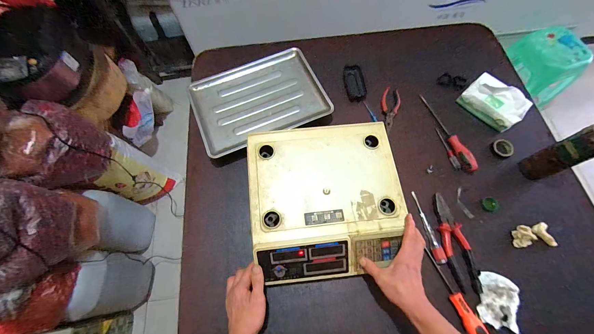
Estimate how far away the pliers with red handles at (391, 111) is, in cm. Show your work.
Opposite edges: (398, 90), (385, 126)
Physical size parallel to the image plane ≈ 10.4 cm
Apparent size = √((398 - 385)² + (126 - 90)²) = 38 px
Focal length ≈ 250 px
Depth = focal length · physical size / apparent size = 250 · 10.4 / 38 = 68.4 cm
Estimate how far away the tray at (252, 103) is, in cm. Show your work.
Opposite edges: (197, 124), (319, 82)
Physical size parallel to the image plane ≈ 35.6 cm
Apparent size = √((319 - 197)² + (124 - 82)²) = 129 px
Depth = focal length · physical size / apparent size = 250 · 35.6 / 129 = 69.0 cm
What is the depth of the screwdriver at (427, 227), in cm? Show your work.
Opposite edges: (411, 192), (446, 263)
Physical size parallel to the image plane ≈ 17.9 cm
Apparent size = √((446 - 411)² + (263 - 192)²) = 79 px
Depth = focal length · physical size / apparent size = 250 · 17.9 / 79 = 56.6 cm
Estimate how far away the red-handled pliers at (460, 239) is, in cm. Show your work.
Opposite edges: (434, 193), (478, 294)
Physical size parallel to the image plane ≈ 24.0 cm
Apparent size = √((478 - 434)² + (294 - 193)²) = 110 px
Depth = focal length · physical size / apparent size = 250 · 24.0 / 110 = 54.5 cm
